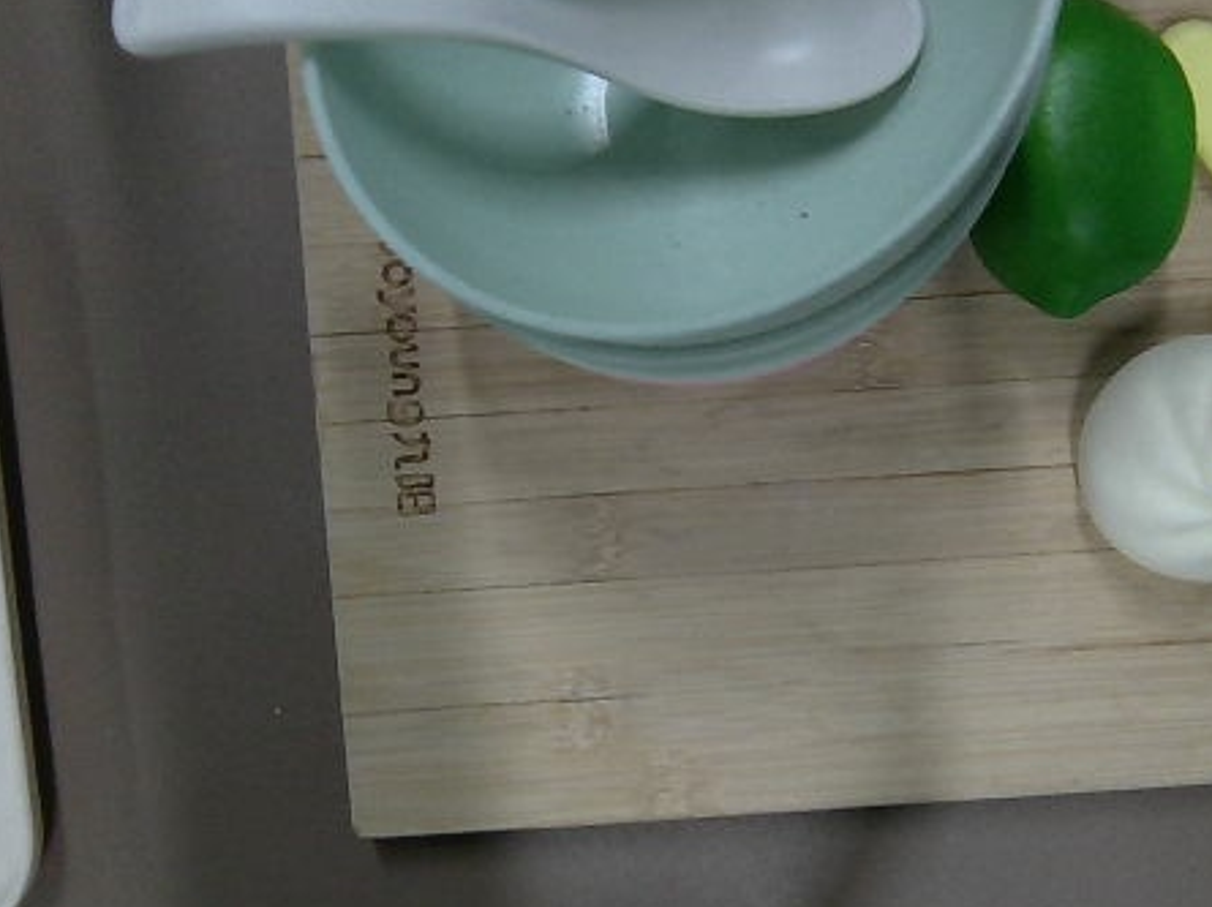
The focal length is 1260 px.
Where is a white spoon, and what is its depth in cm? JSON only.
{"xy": [532, 12], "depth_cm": 22.9}
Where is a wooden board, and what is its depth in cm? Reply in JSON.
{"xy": [804, 641], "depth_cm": 32.6}
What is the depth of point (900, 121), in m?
0.24
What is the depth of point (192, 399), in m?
0.34
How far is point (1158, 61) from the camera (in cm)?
26.9
